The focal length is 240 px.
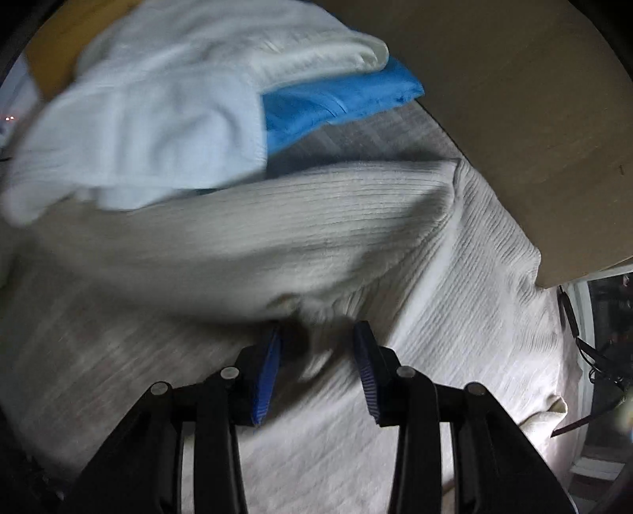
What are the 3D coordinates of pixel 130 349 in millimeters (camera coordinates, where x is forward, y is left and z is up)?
(101, 104, -47)

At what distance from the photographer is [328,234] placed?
12.9cm

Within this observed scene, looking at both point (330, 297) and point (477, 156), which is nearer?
point (330, 297)

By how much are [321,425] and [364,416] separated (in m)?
0.03

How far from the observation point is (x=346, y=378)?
0.11 metres

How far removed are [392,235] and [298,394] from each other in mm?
101

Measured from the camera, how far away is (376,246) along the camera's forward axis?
134 mm

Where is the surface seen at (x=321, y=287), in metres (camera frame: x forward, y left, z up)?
(0.127, -0.003, -0.012)

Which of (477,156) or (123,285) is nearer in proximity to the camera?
(123,285)

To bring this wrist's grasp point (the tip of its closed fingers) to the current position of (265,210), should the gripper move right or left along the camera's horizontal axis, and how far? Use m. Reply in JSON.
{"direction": "left", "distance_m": 0.025}

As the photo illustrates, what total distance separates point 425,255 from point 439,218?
0.03 meters

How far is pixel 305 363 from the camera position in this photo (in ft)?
0.38

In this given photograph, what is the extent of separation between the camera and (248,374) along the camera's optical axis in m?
0.08

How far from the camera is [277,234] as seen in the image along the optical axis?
4.74 inches

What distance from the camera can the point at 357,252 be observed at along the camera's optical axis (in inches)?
5.19

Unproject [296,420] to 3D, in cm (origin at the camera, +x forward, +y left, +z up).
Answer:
(10.3, 1.0, -7.7)

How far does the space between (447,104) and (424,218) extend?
16.2 cm

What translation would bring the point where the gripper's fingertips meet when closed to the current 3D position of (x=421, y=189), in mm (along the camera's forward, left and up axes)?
(15, -68, 86)

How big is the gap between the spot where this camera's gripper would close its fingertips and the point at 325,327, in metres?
0.01

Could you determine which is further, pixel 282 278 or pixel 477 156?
pixel 477 156

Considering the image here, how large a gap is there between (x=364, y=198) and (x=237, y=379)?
0.11 m

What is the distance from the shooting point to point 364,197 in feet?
0.43

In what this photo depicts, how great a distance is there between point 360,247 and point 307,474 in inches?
5.25

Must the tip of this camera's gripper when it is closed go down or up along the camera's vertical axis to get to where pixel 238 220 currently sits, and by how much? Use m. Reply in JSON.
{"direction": "up", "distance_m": 0.058}

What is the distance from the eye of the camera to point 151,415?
0.172 ft
